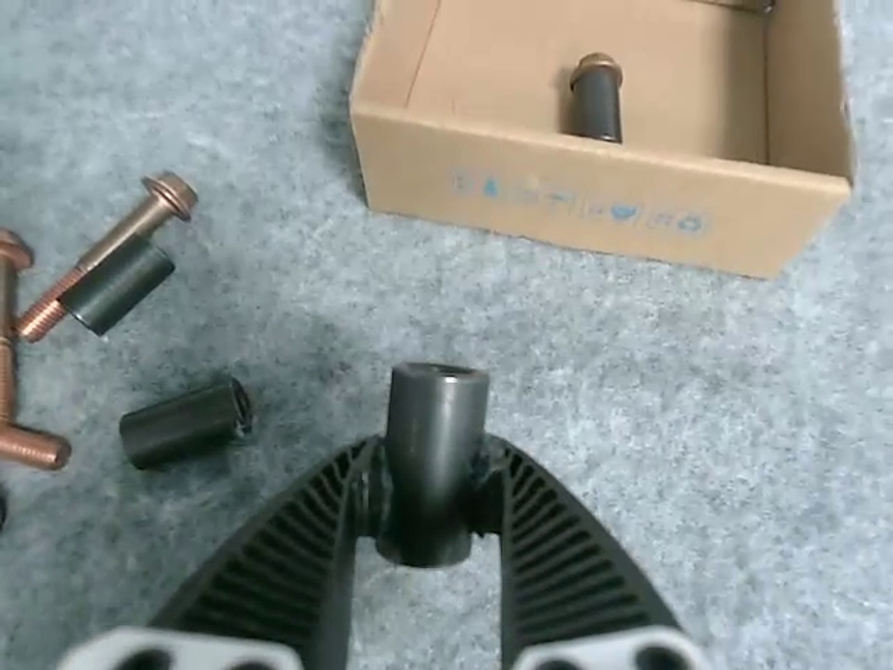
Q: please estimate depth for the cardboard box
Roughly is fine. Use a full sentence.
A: The cardboard box appears at a camera distance of 21 cm.
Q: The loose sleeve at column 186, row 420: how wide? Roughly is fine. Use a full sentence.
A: Width-wise, the loose sleeve at column 186, row 420 comes in at 2 cm.
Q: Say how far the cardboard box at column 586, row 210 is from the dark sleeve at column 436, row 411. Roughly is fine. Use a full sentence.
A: The dark sleeve at column 436, row 411 lies at a distance from the cardboard box of about 12 cm.
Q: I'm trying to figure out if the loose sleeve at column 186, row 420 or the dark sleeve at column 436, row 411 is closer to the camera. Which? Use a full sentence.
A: The loose sleeve at column 186, row 420 and the dark sleeve at column 436, row 411 differ in depth, and the closer of them is the dark sleeve.
